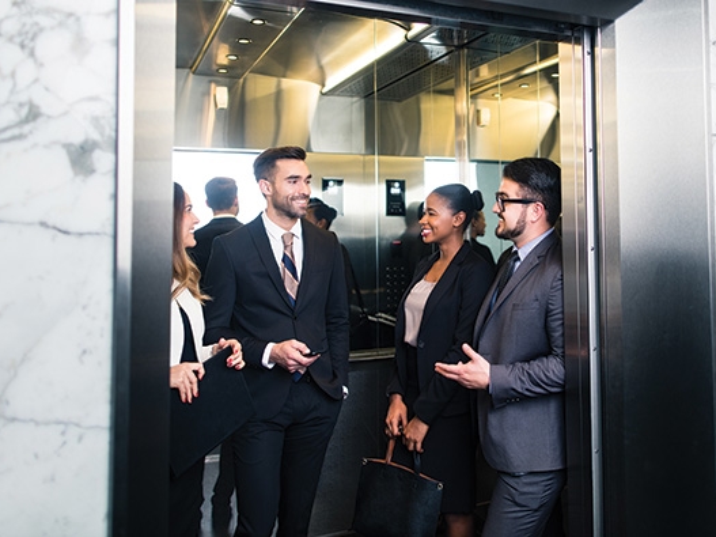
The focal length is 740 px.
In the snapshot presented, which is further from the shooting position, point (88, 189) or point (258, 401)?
point (258, 401)

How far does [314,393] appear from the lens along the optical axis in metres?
3.09

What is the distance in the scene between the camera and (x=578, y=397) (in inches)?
89.4

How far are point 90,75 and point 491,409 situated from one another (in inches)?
65.6

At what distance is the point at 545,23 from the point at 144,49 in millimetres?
1191

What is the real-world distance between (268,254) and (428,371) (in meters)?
0.86

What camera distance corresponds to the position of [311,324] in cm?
315

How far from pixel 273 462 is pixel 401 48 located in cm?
299

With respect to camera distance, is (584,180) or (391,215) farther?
(391,215)

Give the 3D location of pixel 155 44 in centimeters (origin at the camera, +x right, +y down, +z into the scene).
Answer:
(-45, -50, 165)

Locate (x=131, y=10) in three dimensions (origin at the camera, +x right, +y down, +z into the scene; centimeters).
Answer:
(-49, -55, 160)

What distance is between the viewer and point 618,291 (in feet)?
7.04

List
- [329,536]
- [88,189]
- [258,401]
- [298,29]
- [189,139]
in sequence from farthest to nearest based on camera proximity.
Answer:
[189,139] > [298,29] > [329,536] > [258,401] > [88,189]

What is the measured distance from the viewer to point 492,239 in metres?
5.43

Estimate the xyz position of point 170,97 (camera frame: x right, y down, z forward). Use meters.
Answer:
(-0.42, -0.38, 1.66)

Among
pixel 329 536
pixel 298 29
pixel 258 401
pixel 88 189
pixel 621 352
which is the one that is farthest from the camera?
pixel 298 29

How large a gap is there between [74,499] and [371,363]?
269 cm

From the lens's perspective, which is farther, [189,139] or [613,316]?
[189,139]

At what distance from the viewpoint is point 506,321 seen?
258cm

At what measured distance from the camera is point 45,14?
5.10 feet

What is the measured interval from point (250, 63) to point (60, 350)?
4.19 metres

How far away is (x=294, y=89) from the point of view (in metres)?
5.86

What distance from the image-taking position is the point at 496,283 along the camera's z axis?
2818 mm
